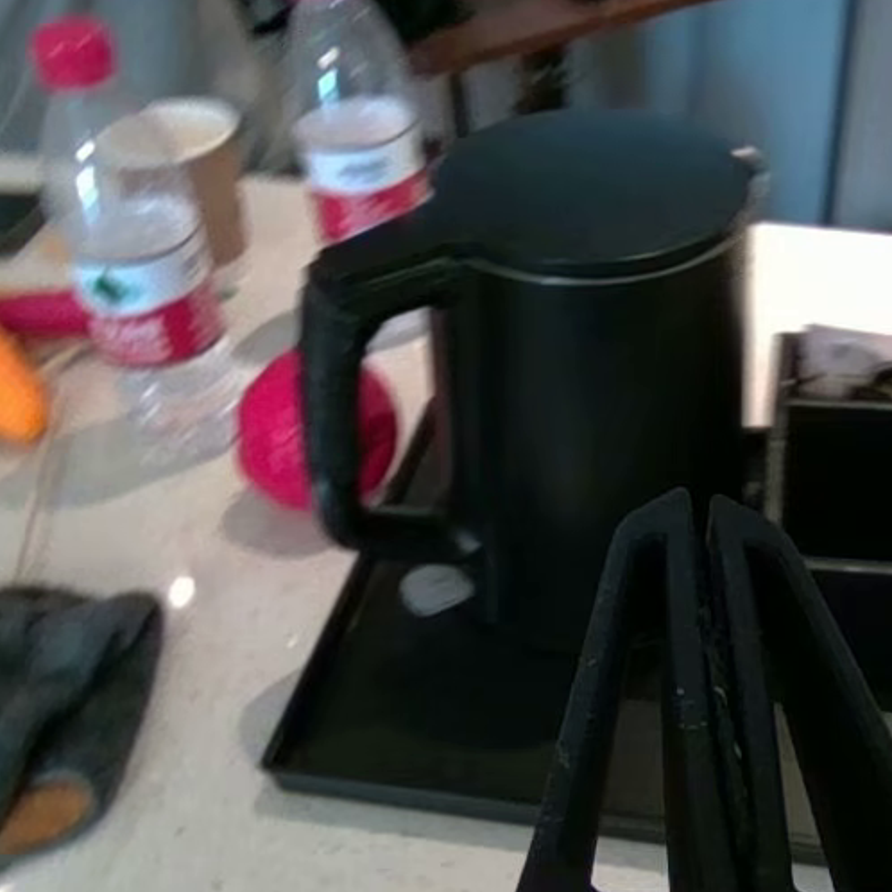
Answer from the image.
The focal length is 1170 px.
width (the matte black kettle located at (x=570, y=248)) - 16.1 cm
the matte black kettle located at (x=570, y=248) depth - 38.0 cm
